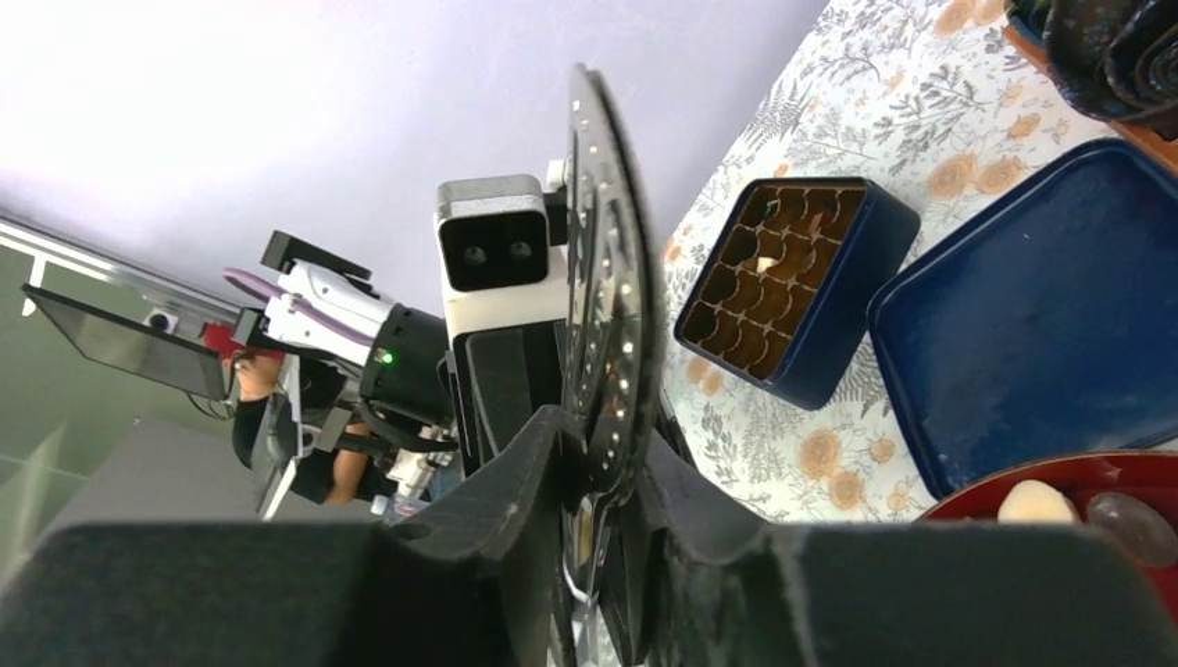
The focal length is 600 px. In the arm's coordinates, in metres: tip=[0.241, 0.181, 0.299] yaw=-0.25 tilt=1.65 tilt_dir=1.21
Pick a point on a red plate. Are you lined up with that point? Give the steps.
Red plate: at (1135, 473)
Spot straight below the gripper: (1167, 659)
Offset right in the picture: about 0.038 m (as if seen from straight overhead; perspective puts the point's pixel left of the landing spot)
Offset up in the picture: about 0.066 m
Picture right, in the arm's axes = (cos(yaw), sin(yaw)) = (cos(-0.25), sin(-0.25)) = (0.969, -0.247)
Picture up, in the arm's axes = (-sin(yaw), cos(yaw)) = (0.247, 0.969)
Move = offset right * picture right + offset up * picture up = 0.038 * (0.969, -0.247) + 0.066 * (0.247, 0.969) = (0.053, 0.055) m
New position = tip + move = (0.241, 0.181) + (0.053, 0.055) = (0.294, 0.236) m
Length of the move = sqrt(0.053^2 + 0.055^2) = 0.076 m
Lined up (within 0.02 m)? 0.076 >= 0.02, so no
